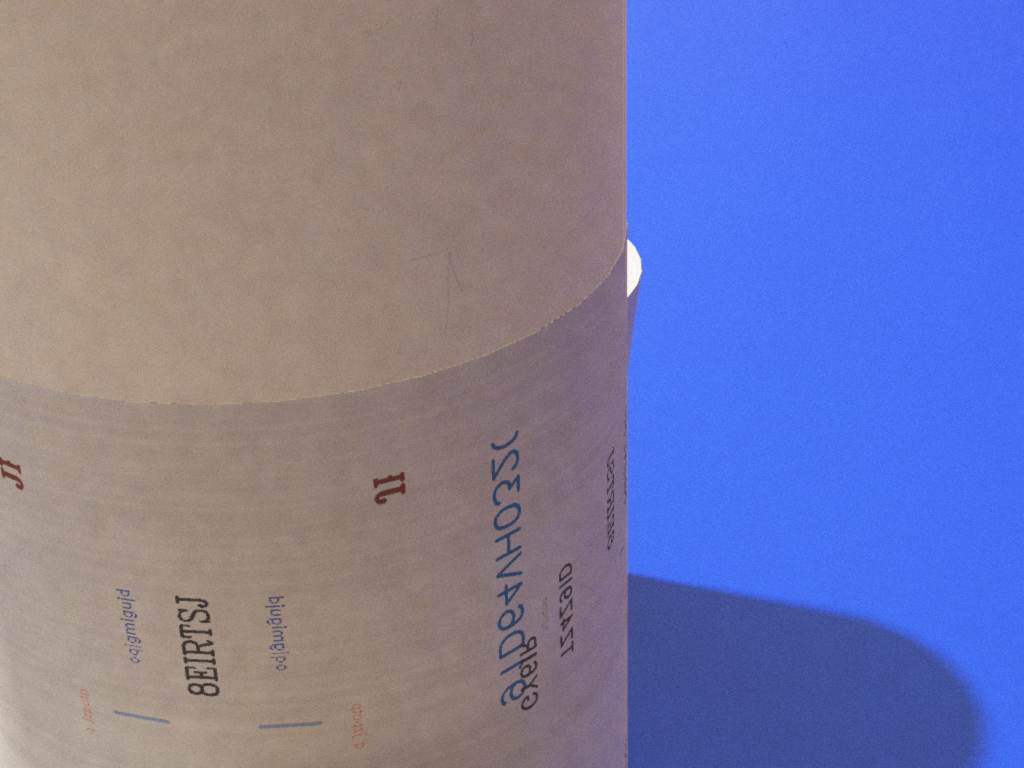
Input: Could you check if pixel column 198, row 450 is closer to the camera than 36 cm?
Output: Yes
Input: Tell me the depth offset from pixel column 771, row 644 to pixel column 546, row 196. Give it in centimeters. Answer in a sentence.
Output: My estimate is -21.1 cm.
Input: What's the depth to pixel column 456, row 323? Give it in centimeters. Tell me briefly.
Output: About 20.4 cm.
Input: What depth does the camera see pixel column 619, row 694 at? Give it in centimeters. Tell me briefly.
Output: Somewhere near 26.0 cm.
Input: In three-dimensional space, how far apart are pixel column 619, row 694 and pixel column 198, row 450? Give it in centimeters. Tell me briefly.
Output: ~8.1 cm
